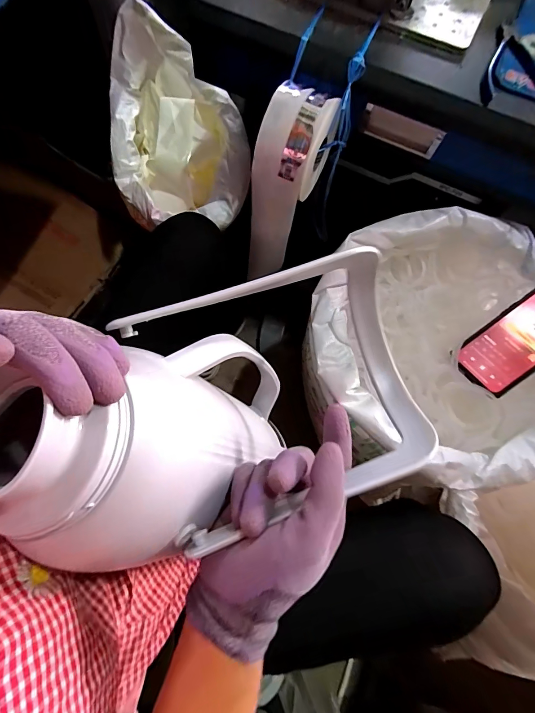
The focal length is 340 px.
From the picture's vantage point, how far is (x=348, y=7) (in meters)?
0.41

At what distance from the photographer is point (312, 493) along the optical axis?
0.22 metres

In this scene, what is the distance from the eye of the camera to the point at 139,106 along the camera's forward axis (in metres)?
0.66

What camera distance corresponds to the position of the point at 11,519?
17.8 cm

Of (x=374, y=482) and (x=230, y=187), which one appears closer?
(x=374, y=482)

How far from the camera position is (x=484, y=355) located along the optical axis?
492 mm

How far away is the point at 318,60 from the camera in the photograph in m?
0.42

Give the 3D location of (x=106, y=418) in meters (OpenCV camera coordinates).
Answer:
(-0.089, 0.033, 0.187)

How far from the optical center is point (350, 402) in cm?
47.2

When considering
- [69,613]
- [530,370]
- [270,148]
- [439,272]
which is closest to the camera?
[69,613]

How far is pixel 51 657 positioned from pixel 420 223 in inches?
22.51

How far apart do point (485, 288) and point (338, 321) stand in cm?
23.1

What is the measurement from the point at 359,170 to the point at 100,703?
33.89 inches

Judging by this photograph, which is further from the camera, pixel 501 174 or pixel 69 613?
pixel 501 174

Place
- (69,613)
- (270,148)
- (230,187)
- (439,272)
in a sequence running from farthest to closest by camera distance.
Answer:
(230,187)
(439,272)
(270,148)
(69,613)

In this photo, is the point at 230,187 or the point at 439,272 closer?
the point at 439,272

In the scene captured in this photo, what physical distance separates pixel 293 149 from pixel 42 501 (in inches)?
17.12

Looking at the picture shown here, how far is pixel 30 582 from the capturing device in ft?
0.71

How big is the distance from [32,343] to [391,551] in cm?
38.2

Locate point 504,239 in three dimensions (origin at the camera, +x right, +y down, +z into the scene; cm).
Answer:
(32.2, -16.3, 47.8)

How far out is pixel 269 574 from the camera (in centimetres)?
20.7

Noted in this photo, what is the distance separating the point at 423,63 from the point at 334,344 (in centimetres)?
35.9

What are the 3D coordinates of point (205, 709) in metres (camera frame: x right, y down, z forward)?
(-0.038, 0.210, 0.217)
